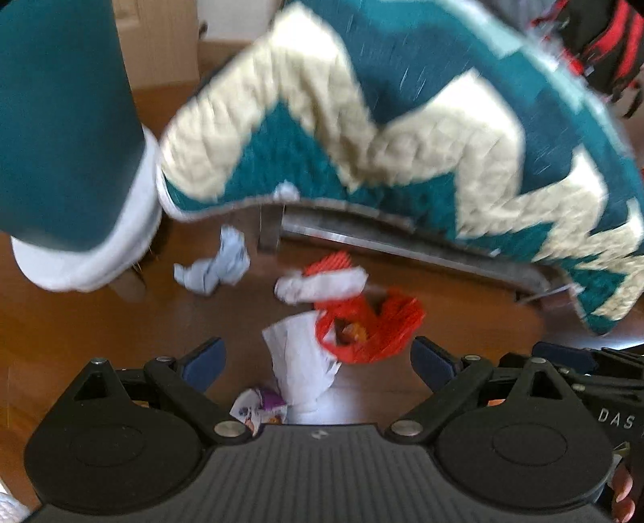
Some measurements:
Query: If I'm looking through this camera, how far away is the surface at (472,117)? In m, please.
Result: 0.176 metres.
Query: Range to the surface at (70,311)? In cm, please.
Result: 41.7 centimetres.
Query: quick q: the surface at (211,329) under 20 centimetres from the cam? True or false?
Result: False.
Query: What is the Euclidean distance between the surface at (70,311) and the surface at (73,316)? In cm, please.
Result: 1.3 centimetres.
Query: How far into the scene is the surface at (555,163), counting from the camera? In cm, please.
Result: 19.2 centimetres.
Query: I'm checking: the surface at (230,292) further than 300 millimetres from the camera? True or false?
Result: True.
